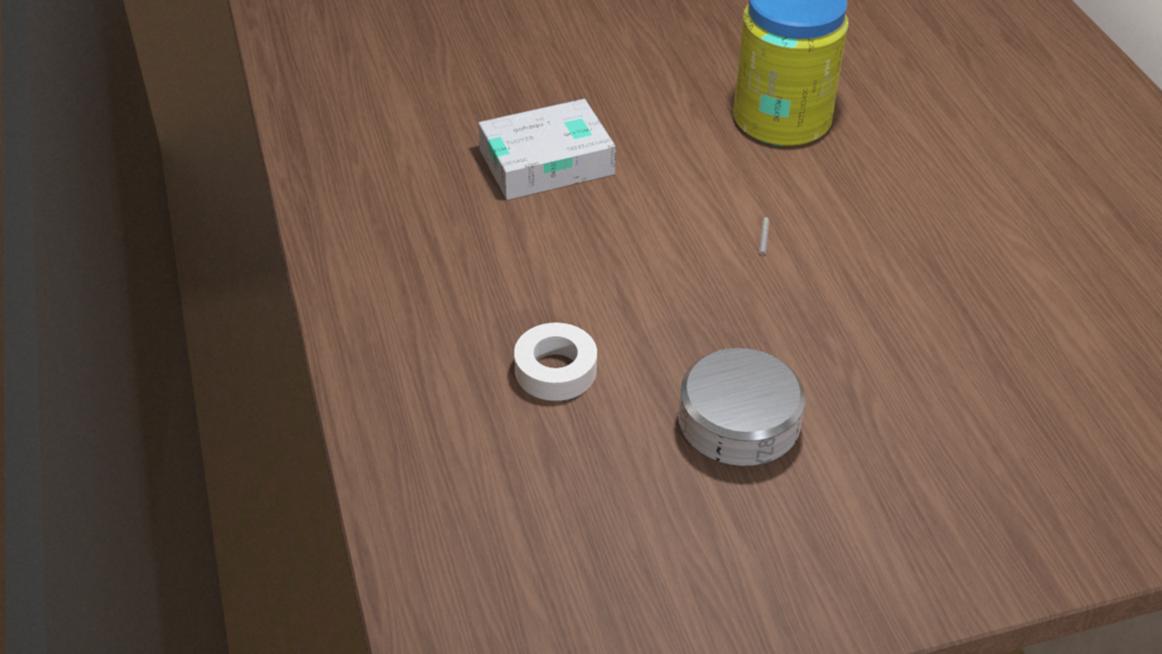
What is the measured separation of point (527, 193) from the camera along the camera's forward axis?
1.146m

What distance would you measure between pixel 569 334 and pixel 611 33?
1.377 ft

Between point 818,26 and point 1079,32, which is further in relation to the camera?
point 1079,32

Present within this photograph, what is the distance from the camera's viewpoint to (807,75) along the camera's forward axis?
1140 millimetres

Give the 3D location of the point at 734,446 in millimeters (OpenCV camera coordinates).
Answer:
(102, 80, 930)

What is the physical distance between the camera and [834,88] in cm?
117.3

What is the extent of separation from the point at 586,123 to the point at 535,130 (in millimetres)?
43

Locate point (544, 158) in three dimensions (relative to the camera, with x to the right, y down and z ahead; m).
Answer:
(-0.029, -0.136, 1.133)

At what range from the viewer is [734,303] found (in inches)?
41.75

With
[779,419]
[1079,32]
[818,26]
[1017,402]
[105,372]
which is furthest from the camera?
[1079,32]

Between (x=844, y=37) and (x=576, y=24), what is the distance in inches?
11.49

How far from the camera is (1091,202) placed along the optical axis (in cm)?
114.8

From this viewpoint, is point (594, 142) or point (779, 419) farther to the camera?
point (594, 142)

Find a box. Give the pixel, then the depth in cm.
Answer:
(546, 148), 114.3 cm

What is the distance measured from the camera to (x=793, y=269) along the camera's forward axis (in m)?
1.088

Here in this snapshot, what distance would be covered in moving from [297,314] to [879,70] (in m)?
0.582

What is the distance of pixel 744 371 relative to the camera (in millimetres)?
963

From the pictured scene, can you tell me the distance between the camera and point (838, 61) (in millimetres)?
1152
